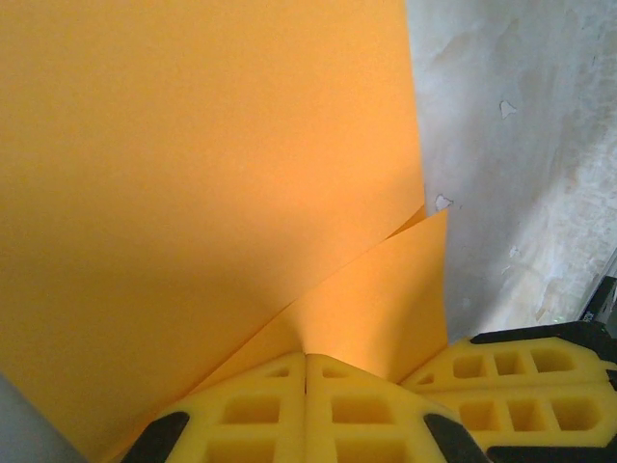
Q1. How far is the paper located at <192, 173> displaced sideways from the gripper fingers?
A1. left by 20 mm

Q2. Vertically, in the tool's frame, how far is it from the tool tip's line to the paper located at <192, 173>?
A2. up by 53 mm

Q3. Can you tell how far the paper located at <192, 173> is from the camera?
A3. 65 mm

